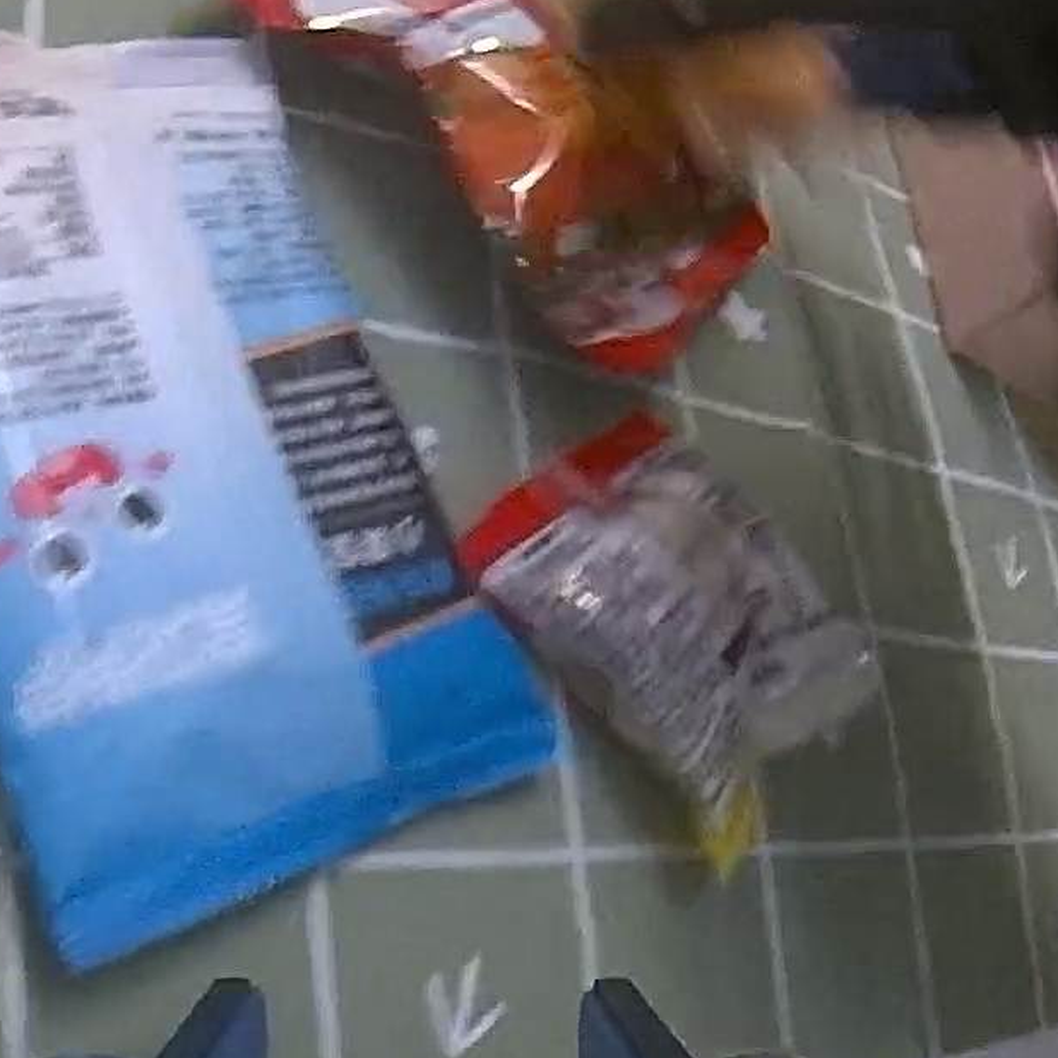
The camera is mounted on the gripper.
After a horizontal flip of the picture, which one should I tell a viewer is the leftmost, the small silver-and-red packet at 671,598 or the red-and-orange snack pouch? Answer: The small silver-and-red packet.
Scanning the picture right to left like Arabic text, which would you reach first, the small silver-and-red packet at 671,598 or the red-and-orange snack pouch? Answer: The small silver-and-red packet.
